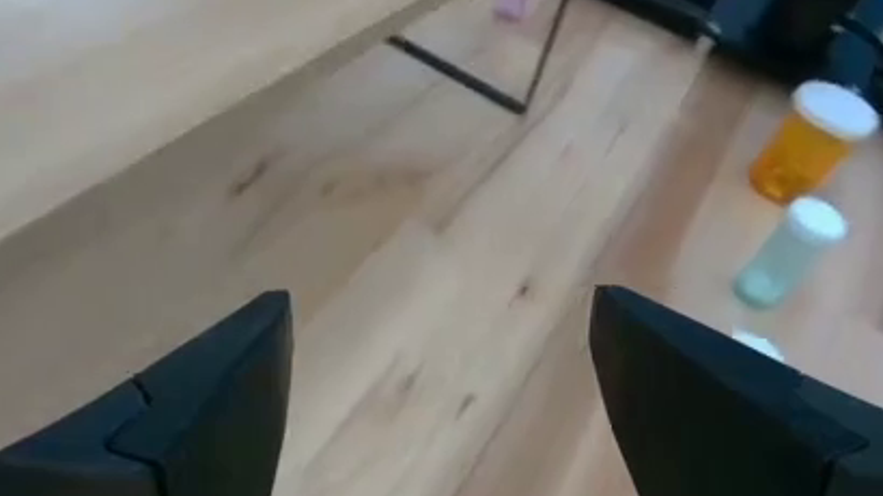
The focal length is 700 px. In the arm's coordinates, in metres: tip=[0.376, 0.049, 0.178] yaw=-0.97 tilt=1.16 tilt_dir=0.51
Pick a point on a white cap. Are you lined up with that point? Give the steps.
White cap: at (832, 106)
Spot straight below the gripper: below the image
Gap right in the image ≈ 0.282 m
Gap up in the image ≈ 0.264 m
Image right, in the arm's axes = (cos(yaw), sin(yaw)) = (cos(-0.97), sin(-0.97)) = (0.565, -0.825)
Image up, in the arm's axes = (-sin(yaw), cos(yaw)) = (0.825, 0.565)
Move = gap right × image right + gap up × image up = 0.282 × (0.565, -0.825) + 0.264 × (0.825, 0.565) = (0.377, -0.083) m
Goal = tip + move = (0.376, 0.049) + (0.377, -0.083) = (0.753, -0.034) m
Distance to move = √(0.377² + (-0.083)²) = 0.386 m
Lined up (within 0.02 m)? 0.386 ≥ 0.02, so no
